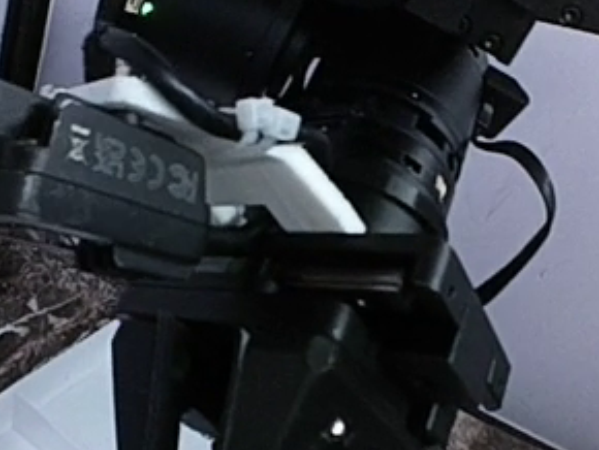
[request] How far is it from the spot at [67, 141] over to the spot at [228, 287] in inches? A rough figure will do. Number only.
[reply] 3
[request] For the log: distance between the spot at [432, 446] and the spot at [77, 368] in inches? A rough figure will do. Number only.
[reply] 12
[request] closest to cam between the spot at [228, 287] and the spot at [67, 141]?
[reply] spot at [67, 141]
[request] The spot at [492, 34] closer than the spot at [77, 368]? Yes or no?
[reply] Yes.
